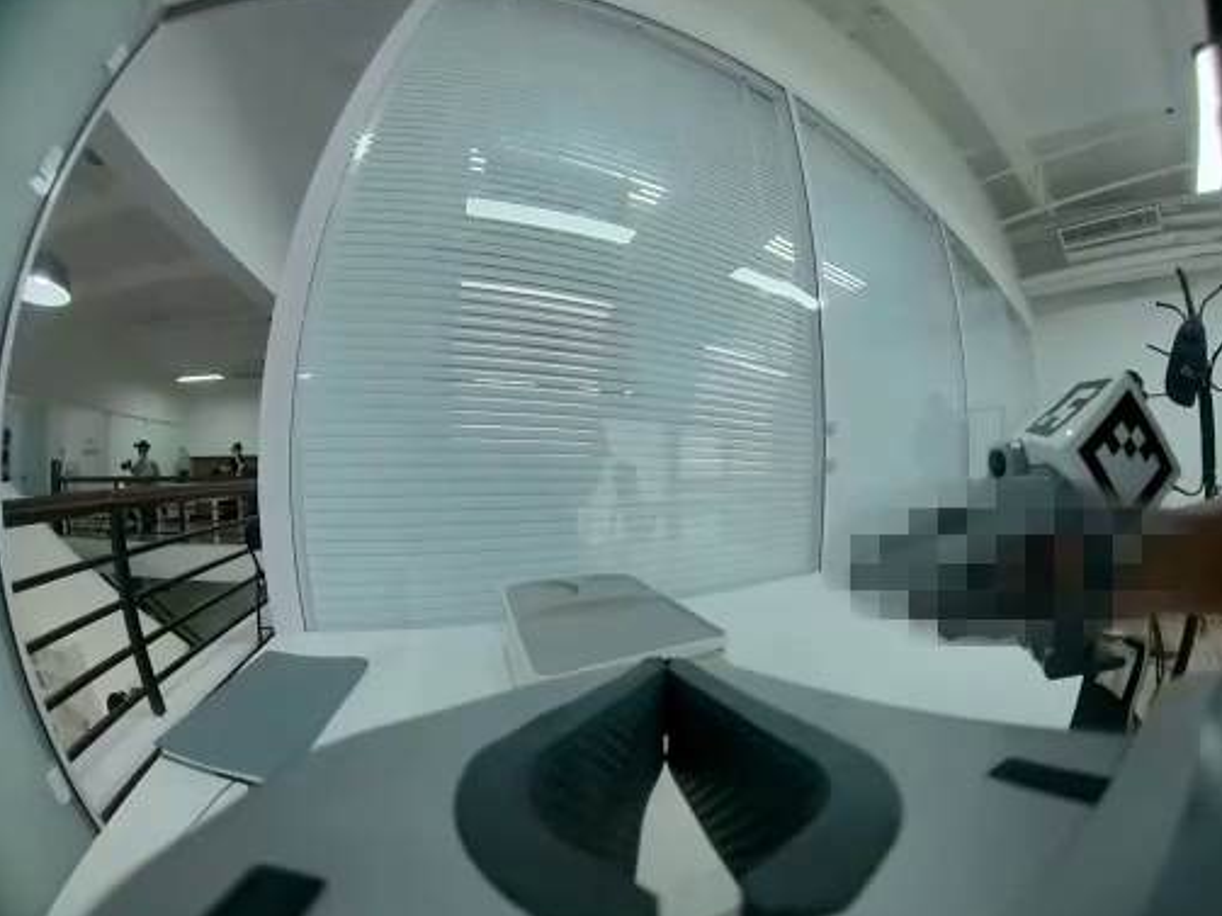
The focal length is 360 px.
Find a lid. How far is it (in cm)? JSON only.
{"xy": [606, 623], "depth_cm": 38.2}
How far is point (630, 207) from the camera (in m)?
0.622
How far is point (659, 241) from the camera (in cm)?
65.2
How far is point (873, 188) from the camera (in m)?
1.035
